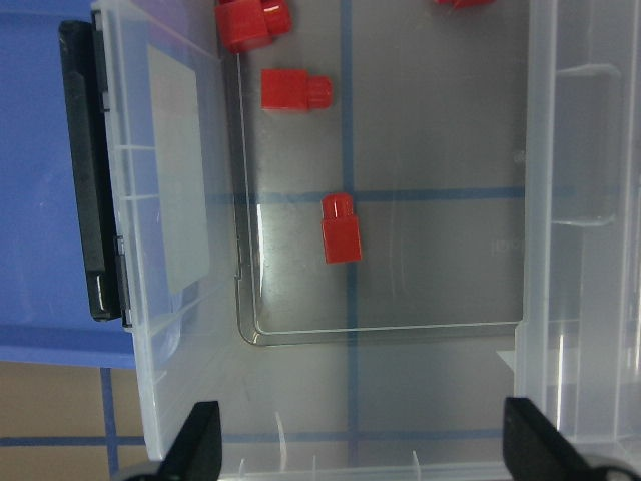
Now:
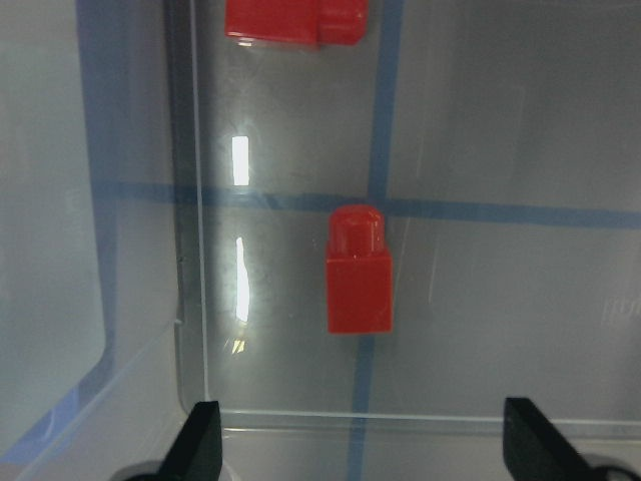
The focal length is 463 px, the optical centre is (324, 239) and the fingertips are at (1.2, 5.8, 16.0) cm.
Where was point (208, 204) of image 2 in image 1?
[253, 203]
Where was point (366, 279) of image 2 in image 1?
[344, 229]
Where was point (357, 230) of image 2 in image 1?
[336, 204]
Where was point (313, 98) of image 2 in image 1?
[308, 138]
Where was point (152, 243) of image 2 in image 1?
[224, 228]
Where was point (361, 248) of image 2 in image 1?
[339, 213]
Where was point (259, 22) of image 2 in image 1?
[278, 100]
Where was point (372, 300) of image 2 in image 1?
[349, 242]
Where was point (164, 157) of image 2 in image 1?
[228, 178]
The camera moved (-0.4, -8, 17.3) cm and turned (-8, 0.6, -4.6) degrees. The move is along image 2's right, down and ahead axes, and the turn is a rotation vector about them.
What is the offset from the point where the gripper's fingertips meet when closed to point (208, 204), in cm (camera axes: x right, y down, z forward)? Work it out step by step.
In image 1: (253, 203)
Lens distortion: small
With the camera's turn undone = (253, 203) rotated by (8, -0.6, 4.6) degrees = (252, 131)
Parallax in y = 131 − 204 = -73 px
Pixels from centre = 131 − 239 = -108 px
Depth = (focal length × move down − pixels from centre × move ahead) / parallax = (463 × (-8) − (-108) × 17.3) / (-73) = (-3704 − (-1868.4)) / (-73) = -1835.6 / (-73) = 25.1 cm
Right of the camera = (x − centre x) × depth / focal length = (208 − 324) × 25.1 / 463 = -6.3 cm
Down from the camera = (y − centre y) × depth / focal length = (204 − 239) × 25.1 / 463 = -1.9 cm
From the fingertips = (right, down, depth) − fingertips = (-6.3, -1.9, 25.1) − (1.2, 5.8, 16.0) = (-7.5, -7.7, 9.1) cm
Between the fingers? no
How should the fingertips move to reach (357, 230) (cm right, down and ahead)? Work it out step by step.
In image 1: (336, 204)
Lens distortion: small
With the camera's turn undone = (336, 204) rotated by (8, -0.6, 4.6) degrees = (337, 139)
Parallax in y = 139 − 230 = -91 px
Pixels from centre = 139 − 239 = -100 px
Depth = (focal length × move down − pixels from centre × move ahead) / parallax = (463 × (-8) − (-100) × 17.3) / (-91) = (-3704 − (-1730)) / (-91) = -1974 / (-91) = 21.7 cm
Right of the camera = (x − centre x) × depth / focal length = (357 − 324) × 21.7 / 463 = 1.5 cm
Down from the camera = (y − centre y) × depth / focal length = (230 − 239) × 21.7 / 463 = -0.4 cm
From the fingertips = (right, down, depth) − fingertips = (1.5, -0.4, 21.7) − (1.2, 5.8, 16.0) = (0.3, -6.2, 5.7) cm
Between the fingers? no
